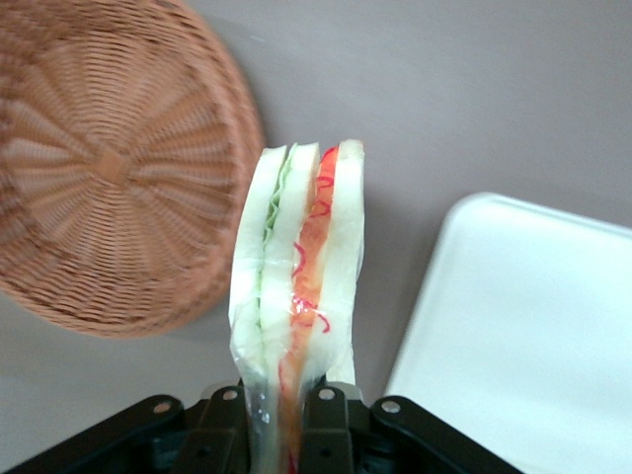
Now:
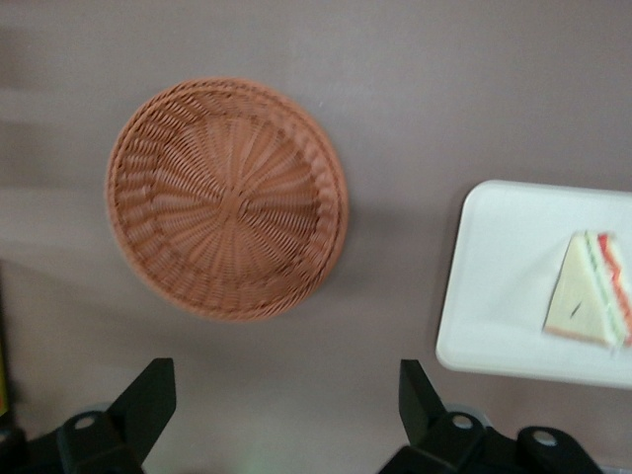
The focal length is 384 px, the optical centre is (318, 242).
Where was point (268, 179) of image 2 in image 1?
[167, 138]
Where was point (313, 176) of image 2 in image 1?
[231, 145]
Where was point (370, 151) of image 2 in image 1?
[321, 120]
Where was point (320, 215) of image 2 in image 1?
[236, 204]
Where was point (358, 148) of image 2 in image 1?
[305, 113]
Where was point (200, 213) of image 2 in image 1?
[71, 174]
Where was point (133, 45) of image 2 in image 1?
out of view
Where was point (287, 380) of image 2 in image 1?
hidden
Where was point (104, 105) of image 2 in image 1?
out of view
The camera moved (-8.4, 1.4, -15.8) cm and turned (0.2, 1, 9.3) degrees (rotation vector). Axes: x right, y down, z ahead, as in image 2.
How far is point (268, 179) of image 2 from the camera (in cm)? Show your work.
Same point in image 1: (167, 138)
Lens distortion: small
With the camera's turn undone = (167, 138) rotated by (-0.2, -1, -9.3) degrees = (144, 165)
Shift in x = 144 − 268 = -124 px
Pixels from centre = 144 − 318 = -174 px
Depth = (focal length × move right − pixels from centre × move ahead) / shift = (384 × (-8.4) − (-174) × (-15.8)) / (-124) = (-3225.6 − 2749.2) / (-124) = -5974.8 / (-124) = 48.2 cm
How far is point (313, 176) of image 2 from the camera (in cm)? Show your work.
Same point in image 1: (231, 145)
Lens distortion: small
With the camera's turn undone = (231, 145) rotated by (-0.2, -1, -9.3) degrees = (210, 162)
Shift in x = 210 − 313 = -103 px
Pixels from centre = 210 − 318 = -108 px
Depth = (focal length × move right − pixels from centre × move ahead) / shift = (384 × (-8.4) − (-108) × (-15.8)) / (-103) = (-3225.6 − 1706.4) / (-103) = -4932 / (-103) = 47.9 cm
